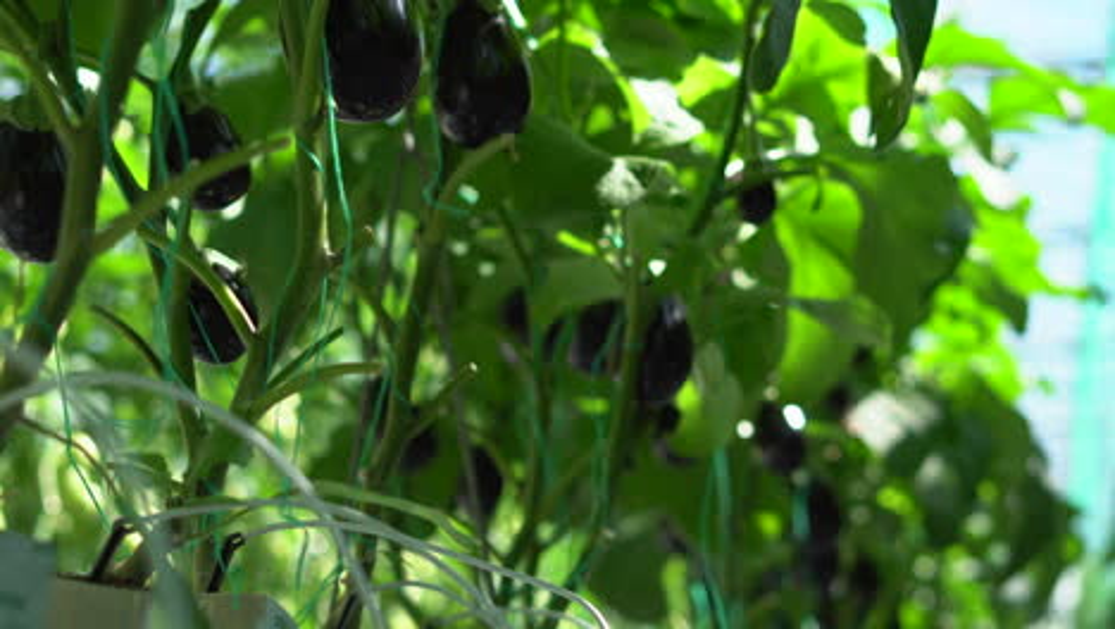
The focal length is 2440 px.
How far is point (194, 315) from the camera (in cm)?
214.9
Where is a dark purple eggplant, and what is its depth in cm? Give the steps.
Location: (665, 353)
Endpoints: (656, 403), (675, 299)
Apparent size = √((675 − 656)² + (403 − 299)²) = 106 px
Physical size ≈ 11.2 cm
Depth = focal length × physical size / apparent size = 2440 × 11.2 / 106 = 257.8 cm
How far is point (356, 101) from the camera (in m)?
2.10
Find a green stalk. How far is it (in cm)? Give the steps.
Location: (420, 310)
Endpoints: (372, 484), (477, 148)
Apparent size = √((477 − 372)² + (484 − 148)²) = 352 px
Physical size ≈ 35.0 cm
Depth = focal length × physical size / apparent size = 2440 × 35.0 / 352 = 242.6 cm
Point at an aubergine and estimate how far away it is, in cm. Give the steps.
Location: (208, 146)
Endpoints: (189, 113), (229, 203)
Apparent size = √((229 − 189)² + (203 − 113)²) = 98 px
Physical size ≈ 9.0 cm
Depth = focal length × physical size / apparent size = 2440 × 9.0 / 98 = 224.1 cm
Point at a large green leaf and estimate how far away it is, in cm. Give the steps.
Location: (908, 234)
Endpoints: (899, 344), (911, 156)
Apparent size = √((911 − 899)² + (344 − 156)²) = 188 px
Physical size ≈ 22.8 cm
Depth = focal length × physical size / apparent size = 2440 × 22.8 / 188 = 295.9 cm
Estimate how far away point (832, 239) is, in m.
3.01
